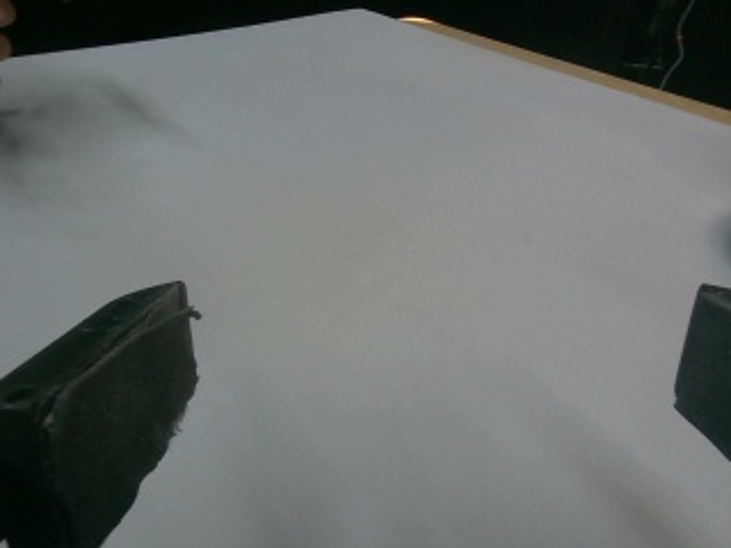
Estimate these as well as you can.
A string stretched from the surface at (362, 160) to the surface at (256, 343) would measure 0.16 m.
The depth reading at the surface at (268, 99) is 0.40 m.
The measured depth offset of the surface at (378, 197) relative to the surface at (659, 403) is 0.11 m.
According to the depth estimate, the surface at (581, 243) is 0.25 m from the camera.
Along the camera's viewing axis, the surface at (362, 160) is 0.32 m out.
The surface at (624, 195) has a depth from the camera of 0.29 m.
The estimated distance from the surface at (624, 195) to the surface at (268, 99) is 0.27 m.
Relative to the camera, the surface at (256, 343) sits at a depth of 0.20 m.
